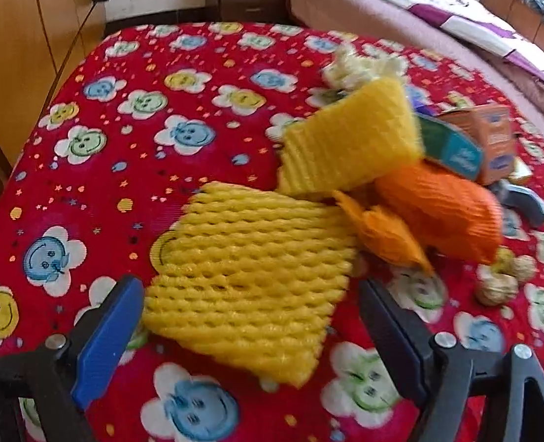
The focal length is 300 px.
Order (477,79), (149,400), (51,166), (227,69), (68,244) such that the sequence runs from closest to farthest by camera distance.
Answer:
(149,400), (68,244), (51,166), (227,69), (477,79)

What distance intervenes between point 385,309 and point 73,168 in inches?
7.20

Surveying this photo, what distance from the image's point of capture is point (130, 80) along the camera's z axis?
21.9cm

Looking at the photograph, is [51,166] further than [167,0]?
No

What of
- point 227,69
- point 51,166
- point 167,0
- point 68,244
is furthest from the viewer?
point 167,0

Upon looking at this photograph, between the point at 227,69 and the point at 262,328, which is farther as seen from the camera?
the point at 227,69

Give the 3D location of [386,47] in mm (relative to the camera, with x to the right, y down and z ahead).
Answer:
(152, -220, 325)

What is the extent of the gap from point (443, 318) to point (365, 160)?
3.51 inches

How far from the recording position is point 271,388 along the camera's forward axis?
0.109m

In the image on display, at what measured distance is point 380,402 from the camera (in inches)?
4.23

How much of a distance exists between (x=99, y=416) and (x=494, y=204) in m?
0.201

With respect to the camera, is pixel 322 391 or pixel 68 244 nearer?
pixel 322 391

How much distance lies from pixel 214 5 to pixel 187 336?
1733 millimetres

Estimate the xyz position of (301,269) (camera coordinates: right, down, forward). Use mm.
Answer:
(12, 20, 124)

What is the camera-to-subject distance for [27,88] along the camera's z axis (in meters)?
0.405

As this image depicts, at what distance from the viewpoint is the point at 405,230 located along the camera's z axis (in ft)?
0.404

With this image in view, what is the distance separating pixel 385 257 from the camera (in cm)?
11.8

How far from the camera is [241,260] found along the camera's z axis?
0.122 meters

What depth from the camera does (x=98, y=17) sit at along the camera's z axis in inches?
42.95

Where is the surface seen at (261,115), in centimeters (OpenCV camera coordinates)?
(-0.7, -7.4, 20.5)

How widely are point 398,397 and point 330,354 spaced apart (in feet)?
0.128

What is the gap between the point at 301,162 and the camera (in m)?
0.154

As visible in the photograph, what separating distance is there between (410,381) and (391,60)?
0.221 m
